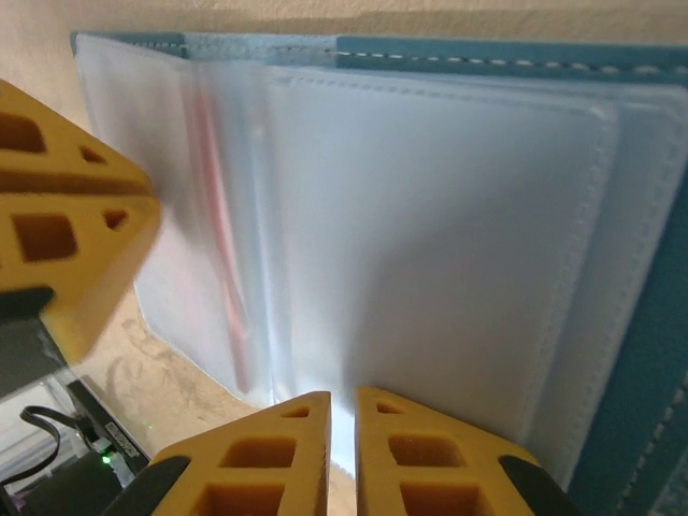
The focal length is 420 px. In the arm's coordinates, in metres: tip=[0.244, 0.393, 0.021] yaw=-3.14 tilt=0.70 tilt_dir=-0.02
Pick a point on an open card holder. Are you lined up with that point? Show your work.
Open card holder: at (645, 344)
Going straight down, the gripper lands at: (354, 399)
Offset right in the image ≈ 0.046 m
Offset up in the image ≈ 0.038 m
Image right, in the arm's axes = (cos(yaw), sin(yaw)) = (cos(-3.14), sin(-3.14)) = (-1.000, -0.002)
Image up, in the arm's axes = (-sin(yaw), cos(yaw)) = (0.002, -1.000)
Move = offset right * image right + offset up * image up = 0.046 * (-1.000, -0.002) + 0.038 * (0.002, -1.000) = (-0.046, -0.038) m
Target = tip + move = (0.244, 0.393) + (-0.046, -0.038) = (0.198, 0.355) m
Distance to move = sqrt((-0.046)^2 + (-0.038)^2) = 0.060 m
Lined up (within 0.02 m)? 0.060 >= 0.02, so no
